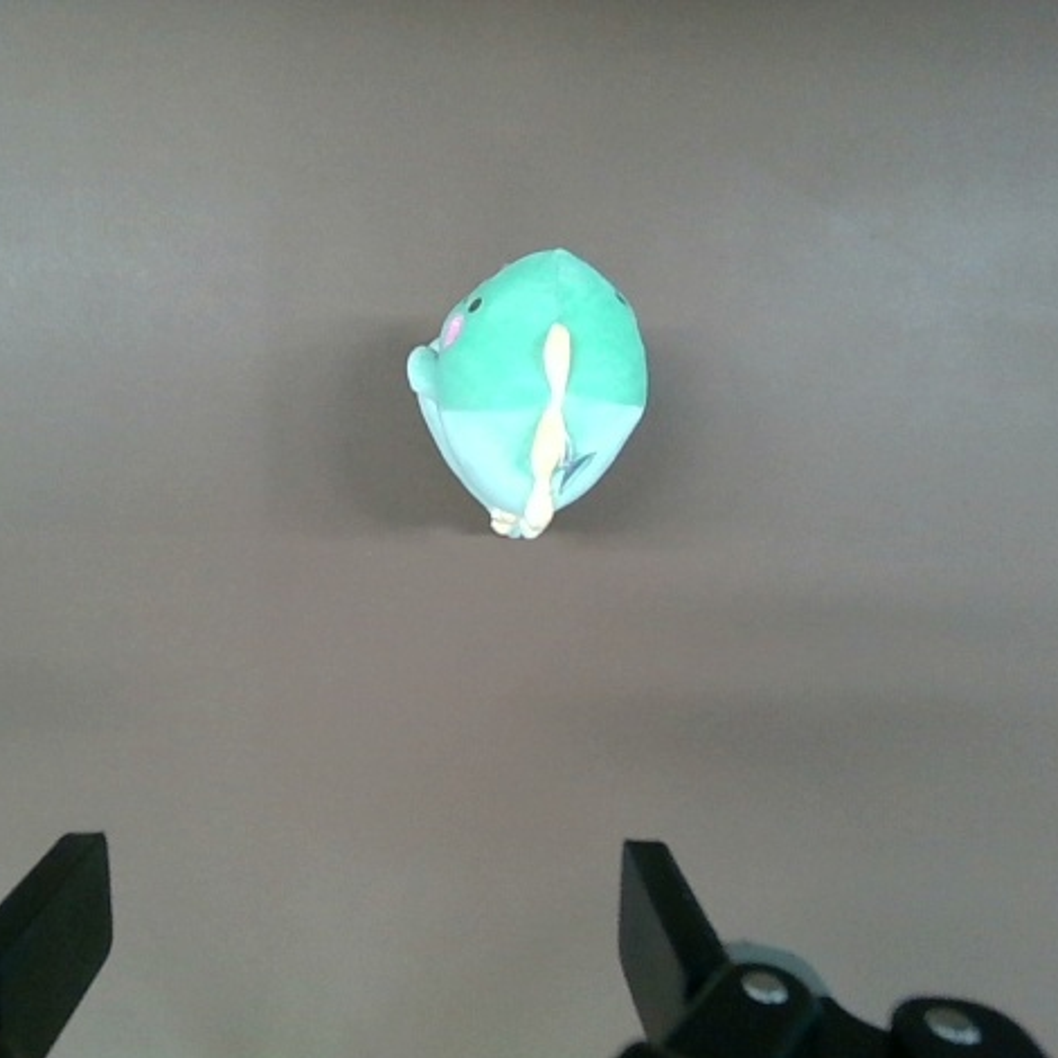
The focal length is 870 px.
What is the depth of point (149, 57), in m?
0.54
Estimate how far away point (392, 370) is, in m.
0.57
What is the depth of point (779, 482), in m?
0.58
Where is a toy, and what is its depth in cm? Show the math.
Position in the image: (527, 383)
Endpoints: (459, 303), (607, 467)
Size in the image = sqrt((607 - 459)^2 + (467 - 303)^2) = 221 px
True size ≈ 10.5 cm
Depth = focal length * true size / size in the image = 870 * 10.5 / 221 = 41.3 cm
